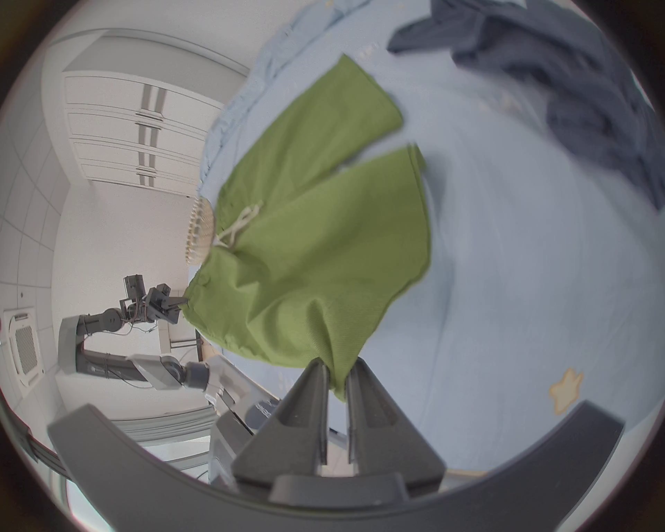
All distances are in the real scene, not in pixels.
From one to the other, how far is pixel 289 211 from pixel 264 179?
15.0 cm

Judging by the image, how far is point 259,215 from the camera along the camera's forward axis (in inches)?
11.54

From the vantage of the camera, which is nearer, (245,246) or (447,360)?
(447,360)

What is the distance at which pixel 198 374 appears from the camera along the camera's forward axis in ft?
1.284

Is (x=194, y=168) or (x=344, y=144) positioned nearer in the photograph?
(x=344, y=144)

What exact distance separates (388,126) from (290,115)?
217 millimetres

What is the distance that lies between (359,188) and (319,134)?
0.148m

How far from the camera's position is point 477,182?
0.108m

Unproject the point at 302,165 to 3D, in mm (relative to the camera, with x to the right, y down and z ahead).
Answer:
(-41, -142, 229)

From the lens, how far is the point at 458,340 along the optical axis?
11.3 cm

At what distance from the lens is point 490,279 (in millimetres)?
102

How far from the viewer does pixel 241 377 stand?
363 mm

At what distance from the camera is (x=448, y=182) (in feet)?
0.404

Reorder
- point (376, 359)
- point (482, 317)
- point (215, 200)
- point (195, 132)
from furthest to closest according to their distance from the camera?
point (195, 132)
point (215, 200)
point (376, 359)
point (482, 317)

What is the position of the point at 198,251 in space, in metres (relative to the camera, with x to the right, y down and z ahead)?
(-0.450, -0.049, 0.523)

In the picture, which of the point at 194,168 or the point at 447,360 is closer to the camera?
the point at 447,360

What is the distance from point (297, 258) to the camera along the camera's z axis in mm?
201

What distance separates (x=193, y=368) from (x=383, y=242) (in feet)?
1.947

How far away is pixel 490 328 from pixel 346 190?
0.514 feet

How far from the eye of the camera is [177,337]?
2.518 metres

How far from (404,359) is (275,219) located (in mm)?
213

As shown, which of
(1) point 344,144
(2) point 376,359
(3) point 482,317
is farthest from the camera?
(1) point 344,144

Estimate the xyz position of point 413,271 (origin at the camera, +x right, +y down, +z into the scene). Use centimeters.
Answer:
(6.2, 0.4, 12.9)
